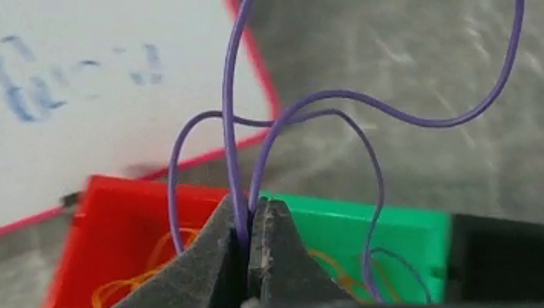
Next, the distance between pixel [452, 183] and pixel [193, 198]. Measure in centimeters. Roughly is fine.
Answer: around 18 cm
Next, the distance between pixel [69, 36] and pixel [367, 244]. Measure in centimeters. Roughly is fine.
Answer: around 24 cm
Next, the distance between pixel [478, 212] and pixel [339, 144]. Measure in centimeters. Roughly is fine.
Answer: around 11 cm
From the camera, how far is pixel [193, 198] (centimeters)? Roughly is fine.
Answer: around 43 cm
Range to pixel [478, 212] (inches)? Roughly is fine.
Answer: around 18 in
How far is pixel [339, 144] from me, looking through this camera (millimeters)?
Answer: around 505 mm
